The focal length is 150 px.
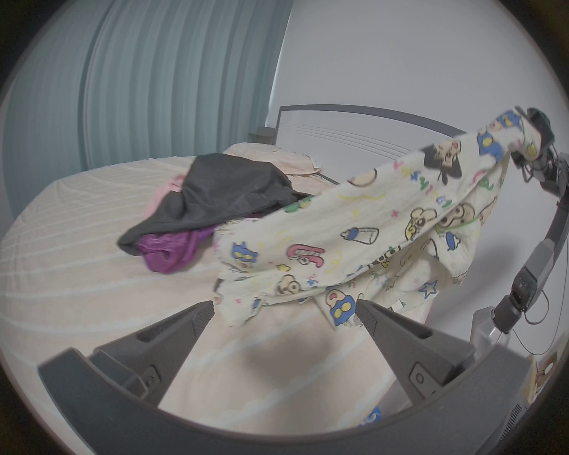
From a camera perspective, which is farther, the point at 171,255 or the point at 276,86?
the point at 276,86

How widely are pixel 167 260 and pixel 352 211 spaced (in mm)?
275

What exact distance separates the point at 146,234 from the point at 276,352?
27.3cm

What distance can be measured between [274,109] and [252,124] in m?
0.306

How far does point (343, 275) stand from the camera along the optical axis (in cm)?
17.4

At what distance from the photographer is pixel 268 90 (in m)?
1.227

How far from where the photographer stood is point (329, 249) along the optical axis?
0.178m

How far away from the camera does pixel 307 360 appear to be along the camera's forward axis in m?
0.158

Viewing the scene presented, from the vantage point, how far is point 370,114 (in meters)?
0.564

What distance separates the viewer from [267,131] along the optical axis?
1.343 metres

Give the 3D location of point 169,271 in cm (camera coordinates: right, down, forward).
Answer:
(-19.3, 7.5, 21.8)

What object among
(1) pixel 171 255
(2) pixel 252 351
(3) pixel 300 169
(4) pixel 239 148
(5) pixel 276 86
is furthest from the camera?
(5) pixel 276 86

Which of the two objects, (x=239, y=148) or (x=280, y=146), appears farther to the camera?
(x=280, y=146)

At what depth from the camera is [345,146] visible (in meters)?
0.721

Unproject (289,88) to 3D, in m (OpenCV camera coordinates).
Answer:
(0.051, -1.170, 1.018)

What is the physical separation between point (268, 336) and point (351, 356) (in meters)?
0.121

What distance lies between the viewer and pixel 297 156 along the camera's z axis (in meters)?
0.885

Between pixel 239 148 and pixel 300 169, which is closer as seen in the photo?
pixel 300 169

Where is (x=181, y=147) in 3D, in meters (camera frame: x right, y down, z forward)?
(-0.900, -0.704, 1.116)

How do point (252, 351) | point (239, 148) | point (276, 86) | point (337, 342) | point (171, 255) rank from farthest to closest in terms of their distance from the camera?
point (276, 86) > point (239, 148) > point (171, 255) > point (337, 342) > point (252, 351)

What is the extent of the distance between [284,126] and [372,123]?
763 millimetres

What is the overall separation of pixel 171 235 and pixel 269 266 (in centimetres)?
17.9

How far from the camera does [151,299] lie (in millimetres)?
174
